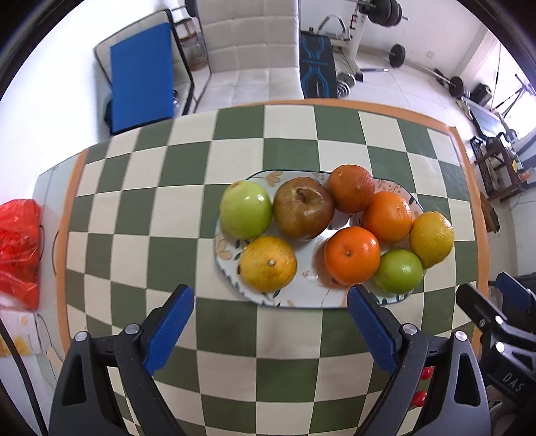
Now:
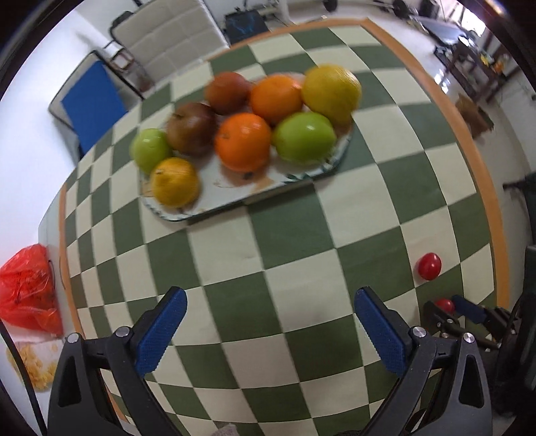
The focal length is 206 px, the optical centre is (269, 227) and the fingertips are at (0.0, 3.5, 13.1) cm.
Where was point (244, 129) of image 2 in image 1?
[364, 252]
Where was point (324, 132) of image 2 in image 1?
[416, 277]
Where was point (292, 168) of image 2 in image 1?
[377, 291]
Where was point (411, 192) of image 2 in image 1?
[435, 318]
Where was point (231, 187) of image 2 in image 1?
[319, 285]
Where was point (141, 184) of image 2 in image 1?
[210, 232]
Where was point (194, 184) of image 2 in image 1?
[291, 277]
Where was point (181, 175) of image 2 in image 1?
[287, 270]
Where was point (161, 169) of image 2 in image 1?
[273, 260]
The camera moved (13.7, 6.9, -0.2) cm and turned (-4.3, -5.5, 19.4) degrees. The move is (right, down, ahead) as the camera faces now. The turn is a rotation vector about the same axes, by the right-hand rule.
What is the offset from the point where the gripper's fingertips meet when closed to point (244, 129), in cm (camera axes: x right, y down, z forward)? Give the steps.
Match in image 1: (364, 252)
Lens distortion: too large to triangulate
Depth: about 17.7 cm
Right of the camera: about -2.4 cm
Down from the camera: about -9.2 cm
From the fingertips = (right, down, depth) - fingertips = (-2.4, -9.2, 17.7) - (0.0, 3.5, 13.1) = (-2.4, -12.7, 4.6) cm
Would closing now pinch that exact spot? no
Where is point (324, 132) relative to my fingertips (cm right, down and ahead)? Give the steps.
Match in image 1: (416, 277)
Lens distortion: too large to triangulate
Depth: about 16.8 cm
Right of the camera: about 5.0 cm
Down from the camera: about -8.6 cm
From the fingertips = (right, down, depth) - fingertips = (5.0, -8.6, 16.8) - (0.0, 3.5, 13.1) = (5.0, -12.1, 3.7) cm
Would closing now pinch that exact spot? no
